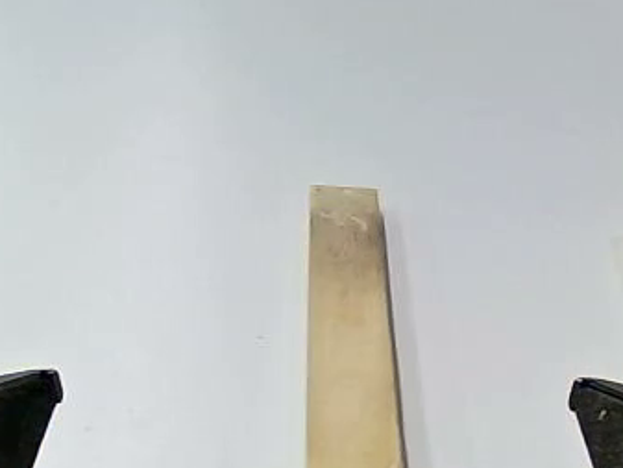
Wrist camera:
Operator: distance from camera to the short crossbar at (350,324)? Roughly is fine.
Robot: 166 mm from the camera.
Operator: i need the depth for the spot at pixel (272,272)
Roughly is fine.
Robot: Roughly 197 mm.
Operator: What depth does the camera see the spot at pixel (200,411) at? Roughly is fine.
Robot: The spot at pixel (200,411) sits about 157 mm away.
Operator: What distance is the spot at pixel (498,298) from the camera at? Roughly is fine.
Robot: That's 191 mm.
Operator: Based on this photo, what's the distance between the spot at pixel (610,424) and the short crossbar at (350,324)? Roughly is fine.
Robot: They're about 93 mm apart.
